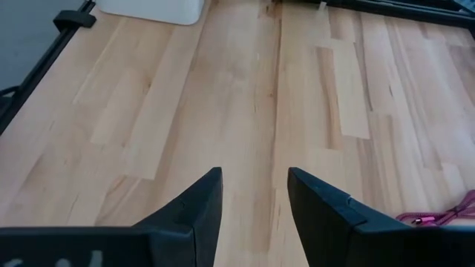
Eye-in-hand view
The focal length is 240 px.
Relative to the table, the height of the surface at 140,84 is 0.0 centimetres.
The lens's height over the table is 27.4 centimetres.
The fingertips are 17.1 centimetres off the table.
